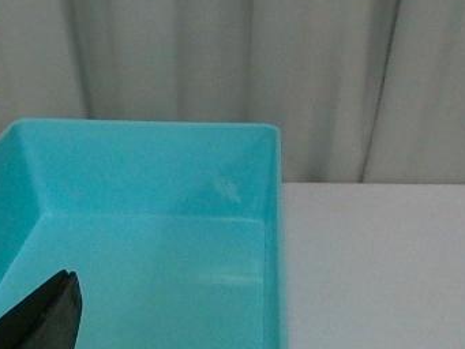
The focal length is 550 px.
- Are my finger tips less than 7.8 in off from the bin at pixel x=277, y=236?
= no
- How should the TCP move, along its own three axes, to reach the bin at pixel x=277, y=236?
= right by 0.6 in, down by 5.9 in and forward by 8.1 in
